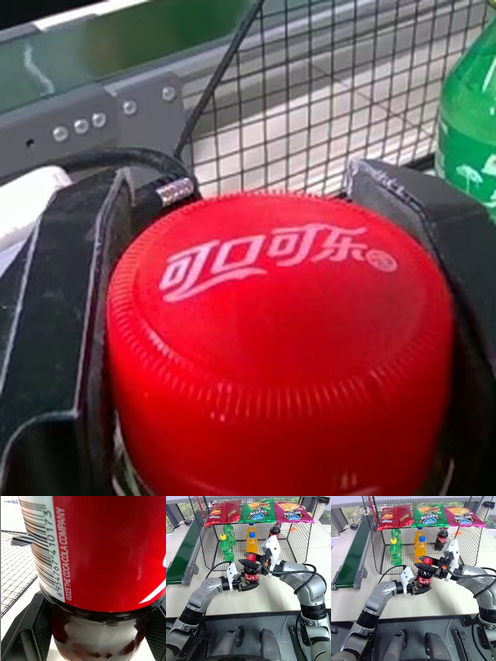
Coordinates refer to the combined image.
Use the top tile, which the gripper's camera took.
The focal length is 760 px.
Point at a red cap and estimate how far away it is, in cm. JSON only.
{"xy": [278, 362], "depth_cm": 5.9}
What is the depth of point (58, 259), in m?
0.07
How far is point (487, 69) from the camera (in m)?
0.28
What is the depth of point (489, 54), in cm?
27.9
